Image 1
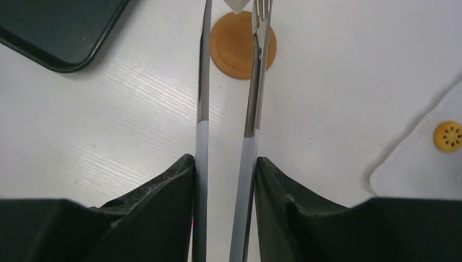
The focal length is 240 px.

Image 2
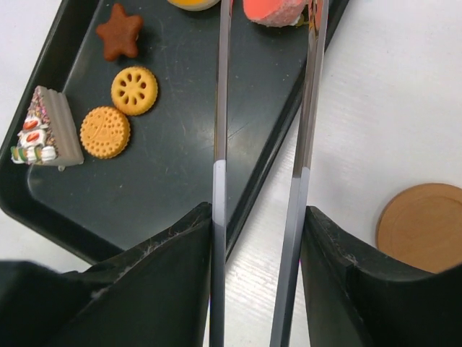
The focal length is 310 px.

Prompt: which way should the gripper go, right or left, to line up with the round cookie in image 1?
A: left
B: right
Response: B

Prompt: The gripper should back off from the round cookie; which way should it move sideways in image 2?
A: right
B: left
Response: A

